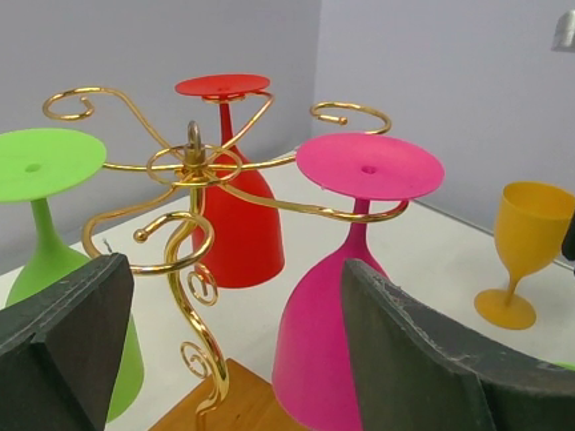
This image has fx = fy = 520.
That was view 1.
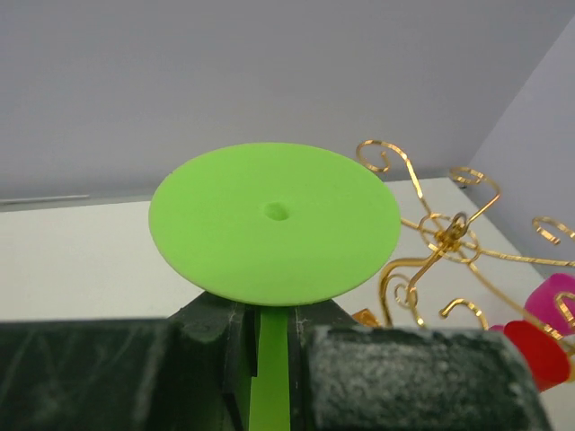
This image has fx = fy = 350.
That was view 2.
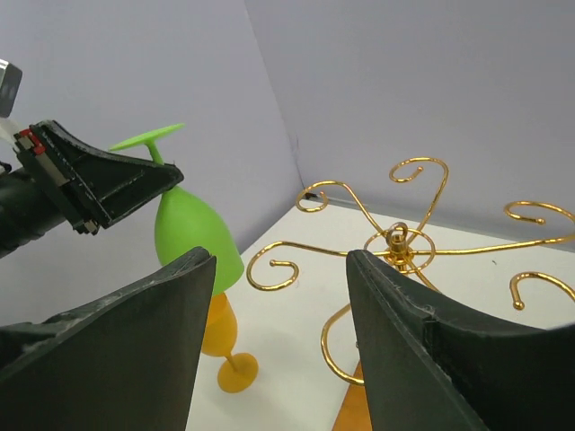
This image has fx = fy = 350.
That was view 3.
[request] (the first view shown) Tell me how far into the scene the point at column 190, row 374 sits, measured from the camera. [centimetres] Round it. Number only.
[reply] 57
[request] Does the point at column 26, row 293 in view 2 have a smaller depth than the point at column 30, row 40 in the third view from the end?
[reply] yep
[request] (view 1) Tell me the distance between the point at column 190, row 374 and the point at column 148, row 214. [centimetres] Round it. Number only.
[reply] 35
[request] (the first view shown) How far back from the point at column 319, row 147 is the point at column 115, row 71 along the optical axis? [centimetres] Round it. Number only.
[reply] 45
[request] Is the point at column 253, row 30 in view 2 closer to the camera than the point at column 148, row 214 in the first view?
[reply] yep
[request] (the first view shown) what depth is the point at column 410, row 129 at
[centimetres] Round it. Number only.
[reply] 95
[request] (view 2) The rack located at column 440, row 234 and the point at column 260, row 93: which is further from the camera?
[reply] point at column 260, row 93
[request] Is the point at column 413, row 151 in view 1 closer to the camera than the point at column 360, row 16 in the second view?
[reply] yep
